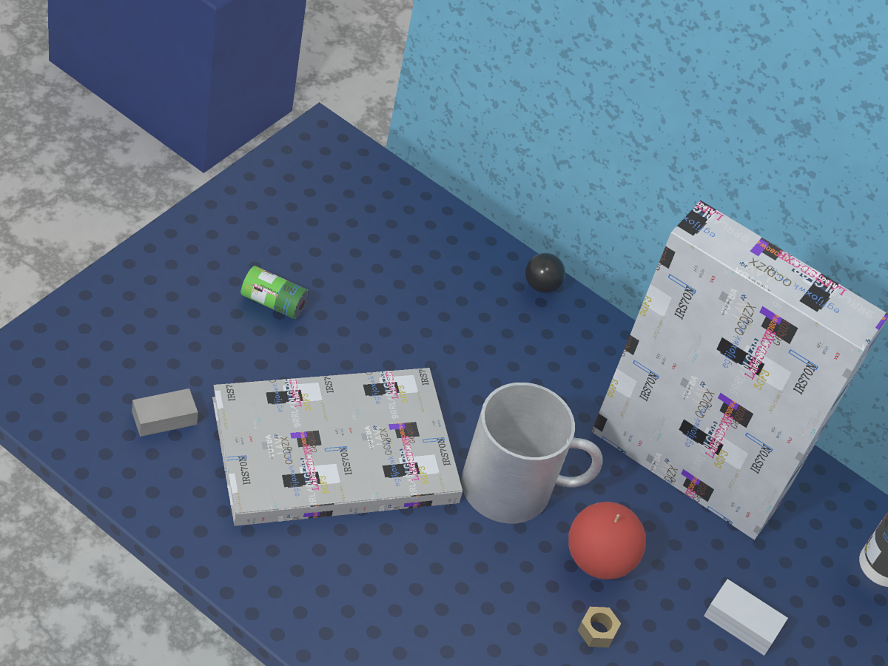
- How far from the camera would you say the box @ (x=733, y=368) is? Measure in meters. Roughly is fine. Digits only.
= 1.5
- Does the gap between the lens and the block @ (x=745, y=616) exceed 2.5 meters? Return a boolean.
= false
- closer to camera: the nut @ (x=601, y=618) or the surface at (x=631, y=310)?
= nut @ (x=601, y=618)
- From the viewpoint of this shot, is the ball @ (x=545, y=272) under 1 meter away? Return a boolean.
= false
